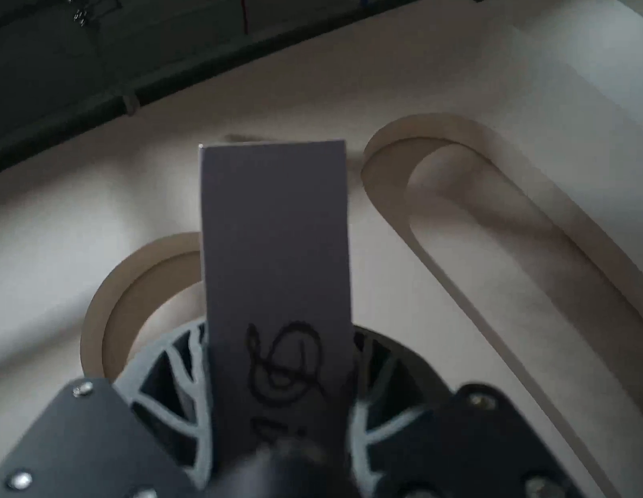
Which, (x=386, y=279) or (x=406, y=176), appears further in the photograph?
(x=406, y=176)

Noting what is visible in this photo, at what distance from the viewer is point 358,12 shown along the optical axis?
2326 mm

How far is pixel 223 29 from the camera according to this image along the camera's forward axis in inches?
144.66

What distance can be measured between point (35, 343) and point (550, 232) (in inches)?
89.21

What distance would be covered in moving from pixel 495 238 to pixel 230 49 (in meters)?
1.72

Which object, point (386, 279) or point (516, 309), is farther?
point (516, 309)

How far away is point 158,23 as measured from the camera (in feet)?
10.51

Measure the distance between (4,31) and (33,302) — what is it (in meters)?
2.10

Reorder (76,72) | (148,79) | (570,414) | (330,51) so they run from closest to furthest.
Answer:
(570,414)
(148,79)
(330,51)
(76,72)

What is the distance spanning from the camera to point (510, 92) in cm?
203.3

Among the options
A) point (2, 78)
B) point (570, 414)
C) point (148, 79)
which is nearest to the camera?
point (570, 414)

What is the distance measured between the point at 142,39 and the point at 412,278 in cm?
332.6

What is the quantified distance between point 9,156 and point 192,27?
243.8 cm

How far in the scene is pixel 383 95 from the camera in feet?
6.50

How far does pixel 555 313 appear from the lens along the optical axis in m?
1.68

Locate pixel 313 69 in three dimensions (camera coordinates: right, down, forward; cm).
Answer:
(-3.4, -98.5, 206.4)

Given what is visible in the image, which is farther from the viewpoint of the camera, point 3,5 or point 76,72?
point 76,72

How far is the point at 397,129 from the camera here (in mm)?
1967

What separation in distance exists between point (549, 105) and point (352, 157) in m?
1.15

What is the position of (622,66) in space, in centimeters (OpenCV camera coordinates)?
(224.6, -129.3, 256.3)

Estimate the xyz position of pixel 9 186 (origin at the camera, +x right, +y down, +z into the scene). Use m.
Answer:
(-1.505, -0.280, 1.632)

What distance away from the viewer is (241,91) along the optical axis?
1.96 metres

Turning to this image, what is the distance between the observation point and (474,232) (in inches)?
72.80
